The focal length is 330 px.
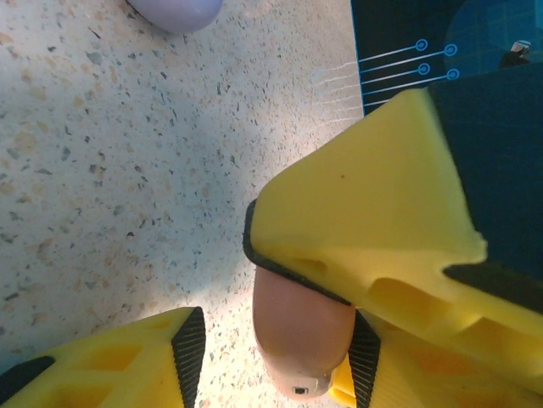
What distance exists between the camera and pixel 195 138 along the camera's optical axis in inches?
5.11

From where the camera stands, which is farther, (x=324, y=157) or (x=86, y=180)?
(x=86, y=180)

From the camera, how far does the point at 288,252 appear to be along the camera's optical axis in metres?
0.06

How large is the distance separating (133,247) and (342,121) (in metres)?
0.31

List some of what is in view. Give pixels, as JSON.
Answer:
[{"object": "closed lilac case", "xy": [174, 10]}]

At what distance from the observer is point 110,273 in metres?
0.09

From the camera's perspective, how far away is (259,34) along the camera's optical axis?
191mm

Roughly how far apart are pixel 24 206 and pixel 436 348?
0.09 m

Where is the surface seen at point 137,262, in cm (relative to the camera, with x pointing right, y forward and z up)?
(-4.0, 9.9, -1.8)

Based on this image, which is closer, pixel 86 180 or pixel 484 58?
pixel 86 180

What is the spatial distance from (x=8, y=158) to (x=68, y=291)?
1.31 inches

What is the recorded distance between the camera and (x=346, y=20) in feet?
1.45

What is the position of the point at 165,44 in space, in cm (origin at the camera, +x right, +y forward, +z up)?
(-3.8, 11.9, 5.7)

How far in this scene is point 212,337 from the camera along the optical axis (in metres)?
0.13

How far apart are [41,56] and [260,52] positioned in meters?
0.13

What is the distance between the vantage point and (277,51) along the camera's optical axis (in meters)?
0.21

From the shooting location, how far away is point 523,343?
4.4cm

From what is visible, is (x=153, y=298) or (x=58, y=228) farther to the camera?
(x=153, y=298)
